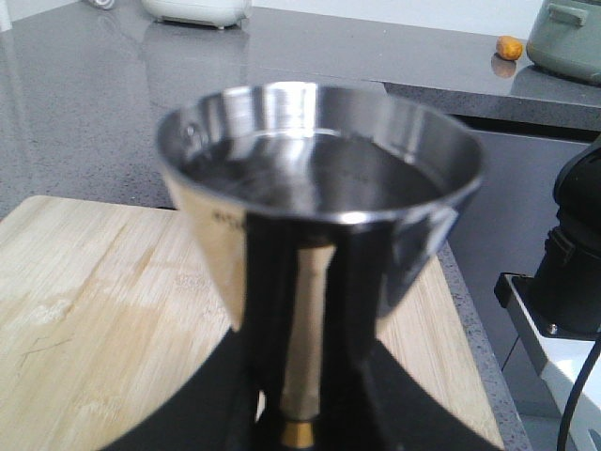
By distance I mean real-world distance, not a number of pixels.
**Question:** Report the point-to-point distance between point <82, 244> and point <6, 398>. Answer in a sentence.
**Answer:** The segment joining point <82, 244> and point <6, 398> has a length of 4.1 in.

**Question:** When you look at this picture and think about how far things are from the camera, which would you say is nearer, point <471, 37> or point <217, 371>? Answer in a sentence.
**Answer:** In the depth comparison of point <471, 37> and point <217, 371>, the closer one is point <217, 371>.

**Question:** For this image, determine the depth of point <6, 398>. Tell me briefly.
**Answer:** The camera is separated from point <6, 398> by 7.5 in.

